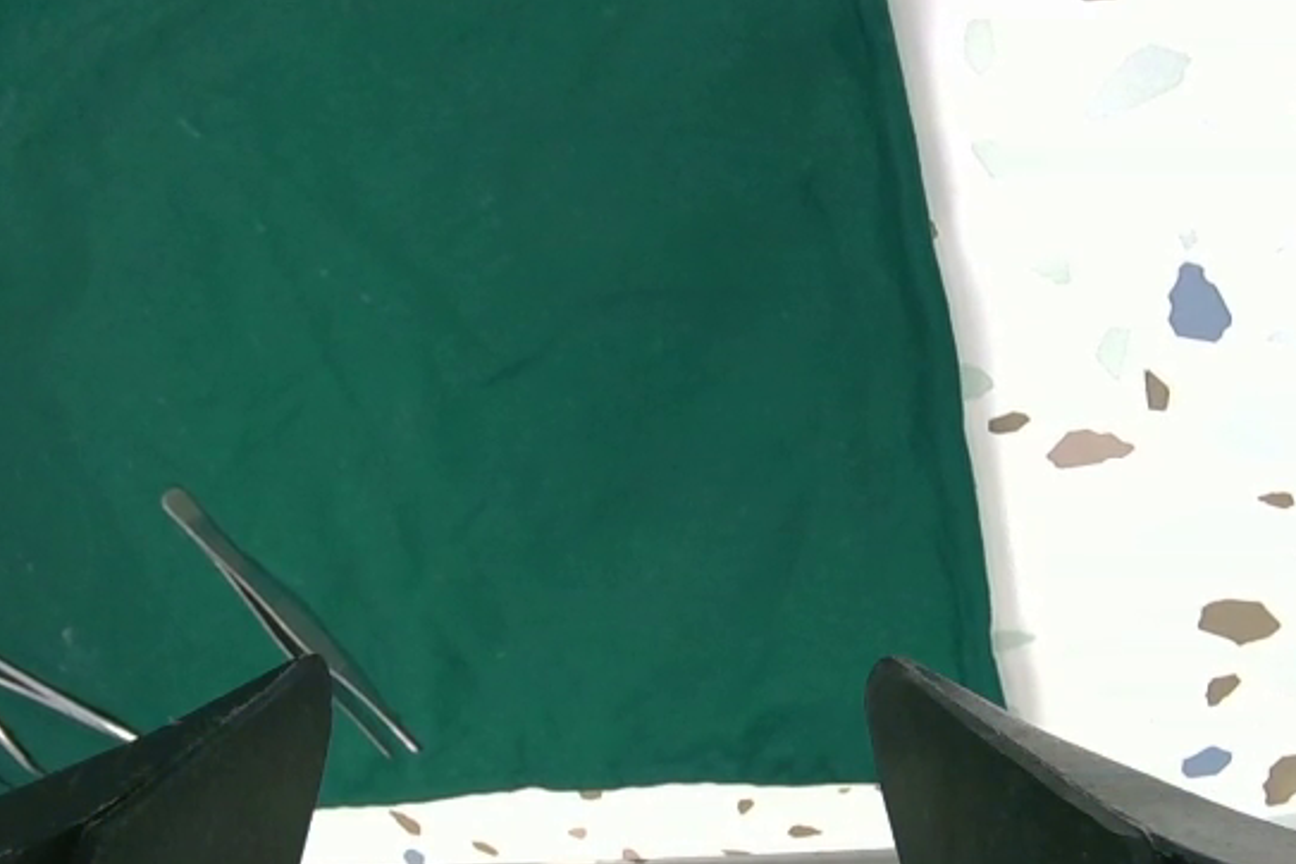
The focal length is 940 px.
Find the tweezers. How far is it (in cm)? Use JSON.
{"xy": [282, 614], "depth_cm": 37.0}
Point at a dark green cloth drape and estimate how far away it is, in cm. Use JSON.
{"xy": [516, 301], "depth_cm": 27.0}
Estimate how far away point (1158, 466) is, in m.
0.25
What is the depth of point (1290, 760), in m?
0.29
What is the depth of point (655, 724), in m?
0.35
